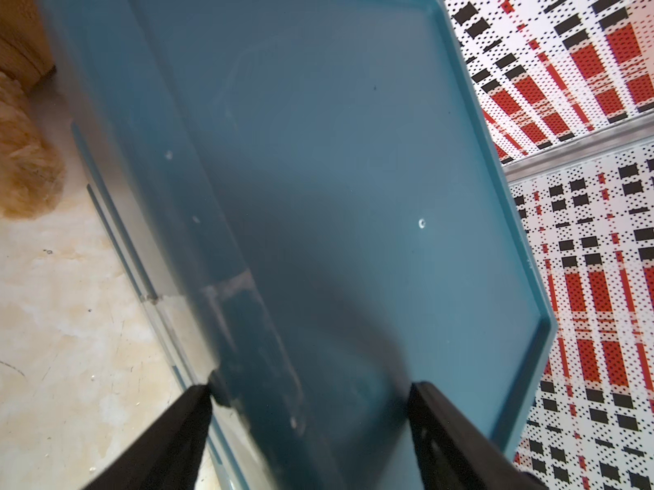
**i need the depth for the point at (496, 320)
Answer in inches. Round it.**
It's about 6 in away.

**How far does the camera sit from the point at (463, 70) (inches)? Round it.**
Roughly 7 in.

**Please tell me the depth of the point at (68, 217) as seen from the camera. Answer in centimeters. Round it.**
The camera is 21 cm from the point at (68, 217).

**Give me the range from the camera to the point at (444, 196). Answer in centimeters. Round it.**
That's 14 cm.

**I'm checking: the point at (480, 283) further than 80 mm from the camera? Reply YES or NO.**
YES

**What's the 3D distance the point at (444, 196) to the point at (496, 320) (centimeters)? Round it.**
Straight line: 7 cm.

